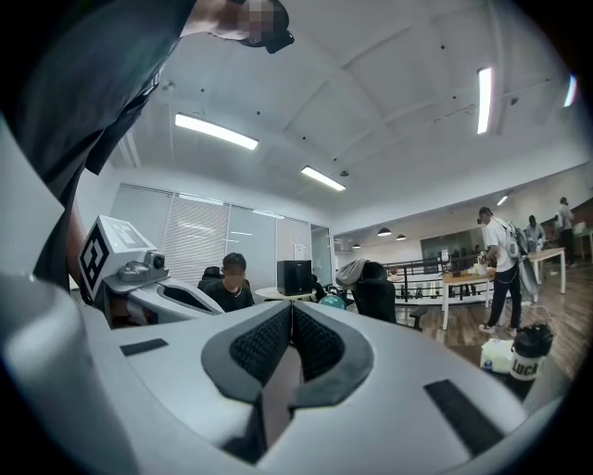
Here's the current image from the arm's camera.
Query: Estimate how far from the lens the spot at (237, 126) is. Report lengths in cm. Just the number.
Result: 215.6
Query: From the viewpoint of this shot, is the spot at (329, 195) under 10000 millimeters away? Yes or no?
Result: Yes.
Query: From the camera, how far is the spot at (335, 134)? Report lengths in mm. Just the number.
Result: 2536
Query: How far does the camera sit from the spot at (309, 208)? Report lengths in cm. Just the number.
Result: 406.4
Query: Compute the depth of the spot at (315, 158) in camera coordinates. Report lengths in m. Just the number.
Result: 3.147
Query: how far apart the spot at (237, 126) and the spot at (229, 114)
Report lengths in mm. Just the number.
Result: 285
